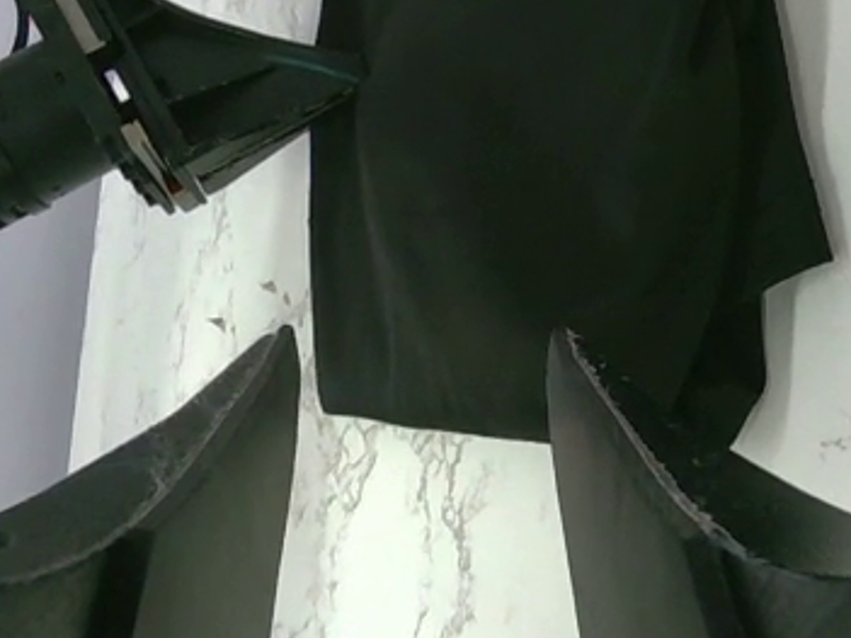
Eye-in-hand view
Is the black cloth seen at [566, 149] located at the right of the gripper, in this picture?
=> Yep
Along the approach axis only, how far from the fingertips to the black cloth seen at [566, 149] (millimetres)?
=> Approximately 101 mm
